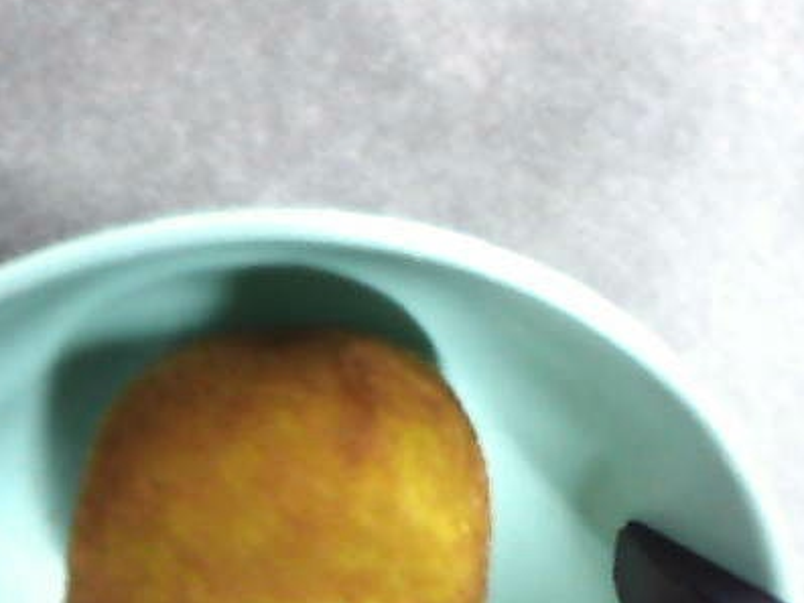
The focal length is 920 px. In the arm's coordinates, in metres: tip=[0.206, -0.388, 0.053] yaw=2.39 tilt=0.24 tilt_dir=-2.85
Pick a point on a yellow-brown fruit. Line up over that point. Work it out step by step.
Yellow-brown fruit: at (275, 565)
Spot straight below the gripper: (296, 553)
Gap right in the image ≈ -0.004 m
Gap up in the image ≈ 0.003 m
Image right, in the arm's axes = (cos(yaw), sin(yaw)) = (cos(2.39), sin(2.39)) = (-0.731, 0.683)
Image up, in the arm's axes = (-sin(yaw), cos(yaw)) = (-0.683, -0.731)
Move = gap right × image right + gap up × image up = -0.004 × (-0.731, 0.683) + 0.003 × (-0.683, -0.731) = (0.001, -0.005) m
Target = tip + move = (0.206, -0.388) + (0.001, -0.005) = (0.207, -0.393) m
Distance to move = √(0.001² + (-0.005)²) = 0.005 m
Already lined up (within 0.02 m)? 0.005 < 0.02, so yes
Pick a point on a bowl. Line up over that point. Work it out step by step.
Bowl: at (579, 352)
Spot straight below the gripper: (296, 553)
Gap right in the image ≈ 0.038 m
Gap up in the image ≈ 0.027 m
Image right, in the arm's axes = (cos(yaw), sin(yaw)) = (cos(2.39), sin(2.39)) = (-0.731, 0.683)
Image up, in the arm's axes = (-sin(yaw), cos(yaw)) = (-0.683, -0.731)
Move = gap right × image right + gap up × image up = 0.038 × (-0.731, 0.683) + 0.027 × (-0.683, -0.731) = (-0.046, 0.006) m
Target = tip + move = (0.206, -0.388) + (-0.046, 0.006) = (0.160, -0.382) m
Distance to move = √((-0.046)² + 0.006²) = 0.046 m
Already lined up (within 0.02 m)? 0.046 ≥ 0.02, so no
